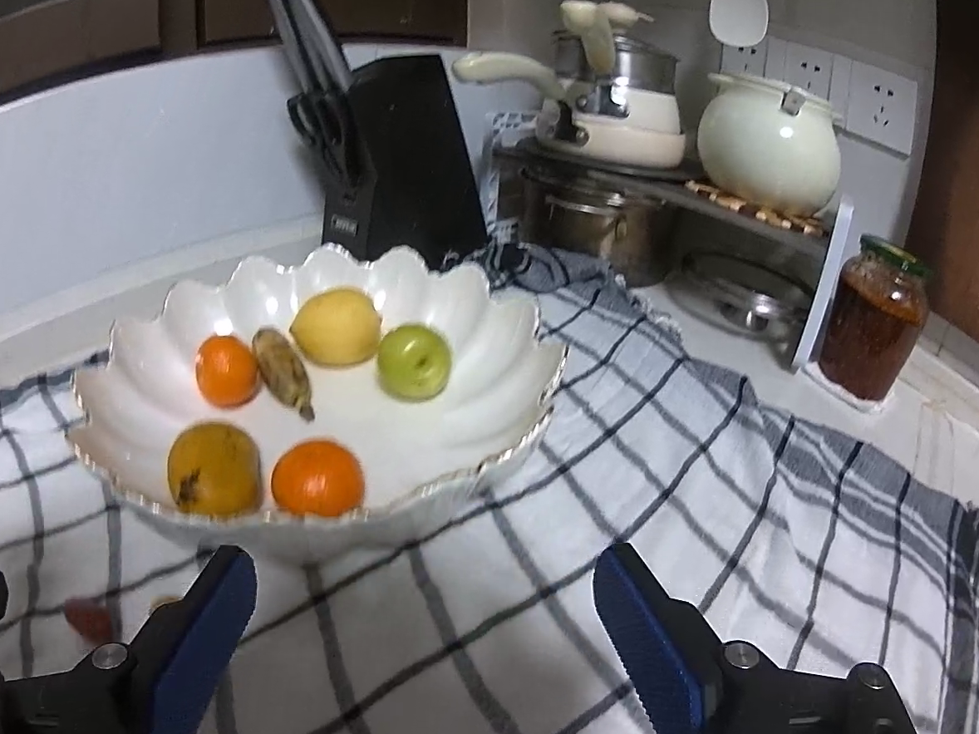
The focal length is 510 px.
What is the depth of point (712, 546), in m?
0.245
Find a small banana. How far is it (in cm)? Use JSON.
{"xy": [281, 370], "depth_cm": 32.2}
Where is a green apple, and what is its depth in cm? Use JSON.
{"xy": [414, 361], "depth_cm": 31.6}
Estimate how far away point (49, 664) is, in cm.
17.6
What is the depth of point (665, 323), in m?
0.448
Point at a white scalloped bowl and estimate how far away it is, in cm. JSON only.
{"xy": [499, 336], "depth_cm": 33.4}
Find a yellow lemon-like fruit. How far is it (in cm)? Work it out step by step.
Location: (335, 325)
Opposite edges: (317, 294), (357, 364)
Size in pixels = √((357 - 317)² + (364 - 294)²) = 81 px
Real size ≈ 5.6 cm
Depth = focal length × real size / size in pixels = 510 × 5.6 / 81 = 35.3 cm
